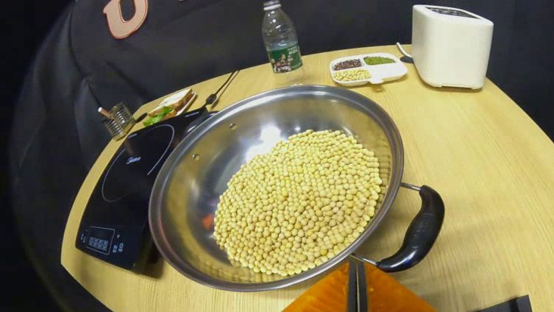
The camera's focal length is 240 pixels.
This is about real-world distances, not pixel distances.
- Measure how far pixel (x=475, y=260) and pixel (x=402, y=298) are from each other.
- 126 millimeters
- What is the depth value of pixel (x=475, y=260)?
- 131 millimeters
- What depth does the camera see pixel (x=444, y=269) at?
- 140 millimeters
